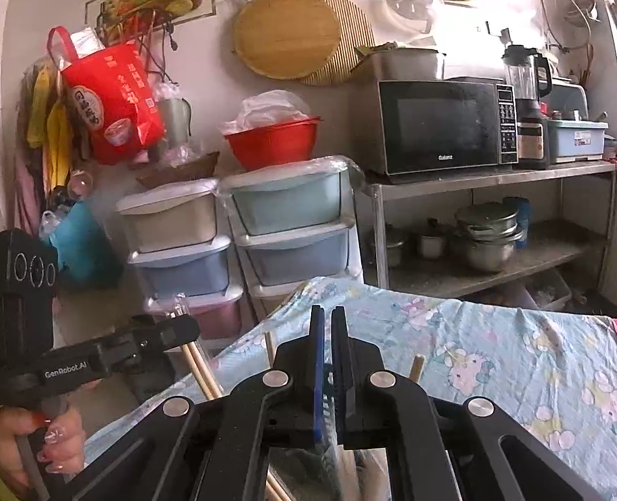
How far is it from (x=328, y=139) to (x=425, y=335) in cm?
79.1

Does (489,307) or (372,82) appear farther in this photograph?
(372,82)

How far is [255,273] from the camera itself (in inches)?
36.95

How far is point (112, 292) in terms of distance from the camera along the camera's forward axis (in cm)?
116.4

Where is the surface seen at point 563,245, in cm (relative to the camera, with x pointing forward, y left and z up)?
(102.2, -107.5, 1.1)

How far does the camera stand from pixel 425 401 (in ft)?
0.226

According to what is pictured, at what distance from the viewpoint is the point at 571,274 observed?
1.108 metres

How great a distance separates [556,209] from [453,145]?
3.322 ft

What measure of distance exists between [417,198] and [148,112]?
1.037 m

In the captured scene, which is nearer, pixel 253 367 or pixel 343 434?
pixel 343 434

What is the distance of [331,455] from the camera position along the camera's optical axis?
0.264m

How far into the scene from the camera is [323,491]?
301 mm

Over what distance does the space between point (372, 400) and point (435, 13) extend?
51.71 inches

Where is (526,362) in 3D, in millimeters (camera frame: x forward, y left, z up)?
(411, -357, -190)

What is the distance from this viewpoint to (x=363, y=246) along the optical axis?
1.026 m

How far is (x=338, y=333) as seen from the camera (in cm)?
10.4

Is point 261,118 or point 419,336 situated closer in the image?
point 419,336

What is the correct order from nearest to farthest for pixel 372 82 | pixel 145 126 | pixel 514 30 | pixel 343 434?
pixel 343 434 < pixel 372 82 < pixel 145 126 < pixel 514 30

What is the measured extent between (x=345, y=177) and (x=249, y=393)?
81.7 cm

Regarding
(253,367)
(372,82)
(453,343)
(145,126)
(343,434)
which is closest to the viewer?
(343,434)

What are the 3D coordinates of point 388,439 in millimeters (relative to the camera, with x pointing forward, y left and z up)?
(65, -18, -46)

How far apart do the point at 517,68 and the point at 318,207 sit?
850 millimetres

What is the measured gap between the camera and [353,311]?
2.199 feet
